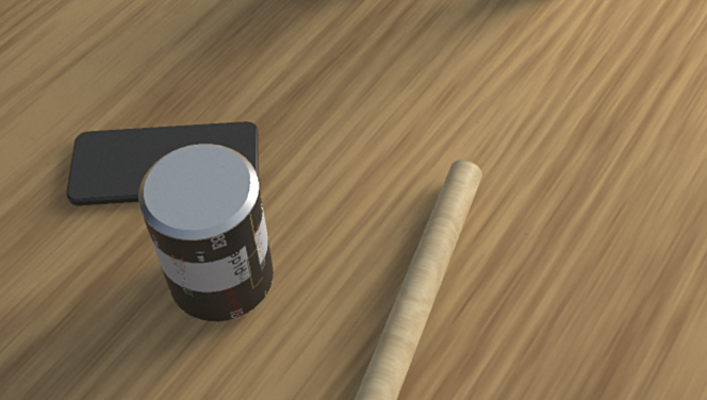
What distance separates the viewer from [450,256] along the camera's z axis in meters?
0.63

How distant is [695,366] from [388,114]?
0.30 meters

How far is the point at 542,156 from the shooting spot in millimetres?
701

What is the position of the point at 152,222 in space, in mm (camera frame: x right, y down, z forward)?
(-121, 14, 540)

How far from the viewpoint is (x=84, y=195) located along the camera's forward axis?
67.8cm

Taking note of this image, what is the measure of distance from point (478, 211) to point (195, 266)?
0.23m

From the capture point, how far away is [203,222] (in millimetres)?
536

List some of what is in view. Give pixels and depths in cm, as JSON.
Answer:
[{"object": "can", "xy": [209, 231], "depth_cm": 53.4}]

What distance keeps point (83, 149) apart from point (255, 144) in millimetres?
135

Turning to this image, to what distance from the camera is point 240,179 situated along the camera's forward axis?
55.5 centimetres

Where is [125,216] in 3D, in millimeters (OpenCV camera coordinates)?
(-172, 12, 675)

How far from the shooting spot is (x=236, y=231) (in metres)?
0.54

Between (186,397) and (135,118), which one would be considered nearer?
(186,397)

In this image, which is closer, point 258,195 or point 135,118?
point 258,195

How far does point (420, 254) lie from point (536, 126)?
0.17 m

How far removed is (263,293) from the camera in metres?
0.62

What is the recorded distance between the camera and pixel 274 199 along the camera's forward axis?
0.68 meters
